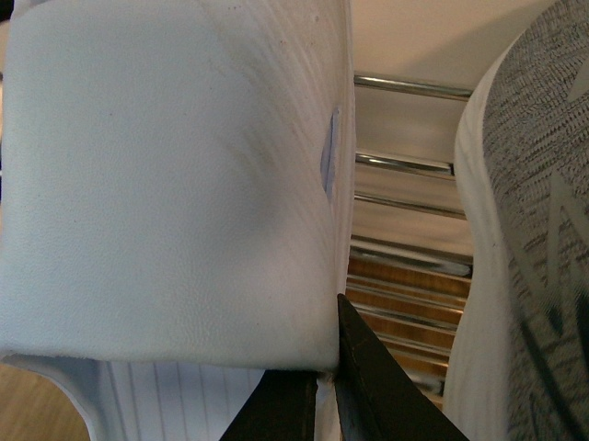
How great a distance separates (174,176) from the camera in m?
0.066

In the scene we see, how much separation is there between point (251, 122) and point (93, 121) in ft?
0.094

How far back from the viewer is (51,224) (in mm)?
65

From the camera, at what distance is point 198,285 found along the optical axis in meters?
0.065

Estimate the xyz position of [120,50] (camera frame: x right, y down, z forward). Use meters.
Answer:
(-0.033, -0.033, 0.068)

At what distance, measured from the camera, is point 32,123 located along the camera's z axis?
6.7 cm

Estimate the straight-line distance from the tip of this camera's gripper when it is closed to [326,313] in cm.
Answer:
2.6

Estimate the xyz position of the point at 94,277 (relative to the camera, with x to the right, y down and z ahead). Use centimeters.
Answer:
(-3.5, 0.9, 6.4)

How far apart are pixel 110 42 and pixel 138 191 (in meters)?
0.029

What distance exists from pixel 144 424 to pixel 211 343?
2.85 inches

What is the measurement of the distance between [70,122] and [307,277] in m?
0.053

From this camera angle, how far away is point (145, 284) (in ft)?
0.210

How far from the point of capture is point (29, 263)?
6.5cm

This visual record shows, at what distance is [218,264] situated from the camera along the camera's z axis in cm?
6.6

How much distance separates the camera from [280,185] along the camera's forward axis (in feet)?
0.231

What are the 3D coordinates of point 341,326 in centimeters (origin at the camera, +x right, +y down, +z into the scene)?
(1.0, 2.2, 7.9)

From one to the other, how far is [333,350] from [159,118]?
0.056m

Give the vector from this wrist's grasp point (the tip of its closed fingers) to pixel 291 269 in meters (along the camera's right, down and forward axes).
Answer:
(-0.009, -0.014, -0.029)

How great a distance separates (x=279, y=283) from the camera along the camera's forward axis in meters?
0.069
